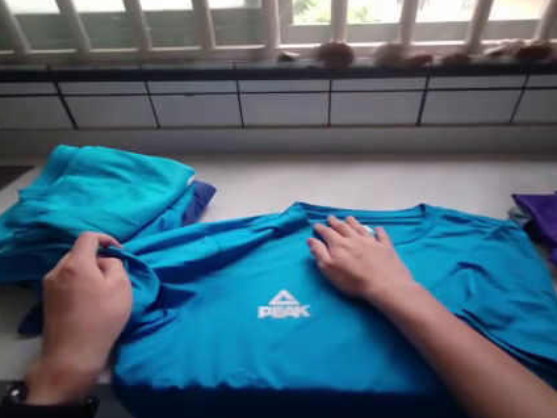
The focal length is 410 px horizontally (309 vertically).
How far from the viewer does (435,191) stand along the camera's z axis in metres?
0.590

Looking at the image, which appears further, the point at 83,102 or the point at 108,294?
the point at 83,102

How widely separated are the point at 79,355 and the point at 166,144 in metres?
0.552

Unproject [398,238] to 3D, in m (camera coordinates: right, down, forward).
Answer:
(0.143, 0.047, 0.489)

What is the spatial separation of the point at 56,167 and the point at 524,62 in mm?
674

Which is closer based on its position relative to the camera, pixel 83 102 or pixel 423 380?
pixel 423 380

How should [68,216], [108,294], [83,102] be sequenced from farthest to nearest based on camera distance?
[83,102] > [68,216] > [108,294]

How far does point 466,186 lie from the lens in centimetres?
60.1

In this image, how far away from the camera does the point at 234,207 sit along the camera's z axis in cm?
55.9

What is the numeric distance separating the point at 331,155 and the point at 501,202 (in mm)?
306

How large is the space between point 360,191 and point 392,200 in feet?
0.164

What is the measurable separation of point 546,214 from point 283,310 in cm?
33.8

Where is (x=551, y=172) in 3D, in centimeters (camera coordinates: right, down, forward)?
(42.9, -7.4, 63.7)

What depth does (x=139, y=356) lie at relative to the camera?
36.0 centimetres

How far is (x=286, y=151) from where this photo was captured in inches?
29.98

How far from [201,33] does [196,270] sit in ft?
1.544

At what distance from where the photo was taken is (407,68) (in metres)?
0.624

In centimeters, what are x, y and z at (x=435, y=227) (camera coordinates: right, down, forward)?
(19.6, 3.1, 50.8)

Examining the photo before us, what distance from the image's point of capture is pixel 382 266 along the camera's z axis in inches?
15.88

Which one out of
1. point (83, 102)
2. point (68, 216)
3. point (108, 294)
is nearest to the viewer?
point (108, 294)

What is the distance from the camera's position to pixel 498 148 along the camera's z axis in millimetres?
721

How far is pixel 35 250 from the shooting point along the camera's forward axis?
15.59 inches
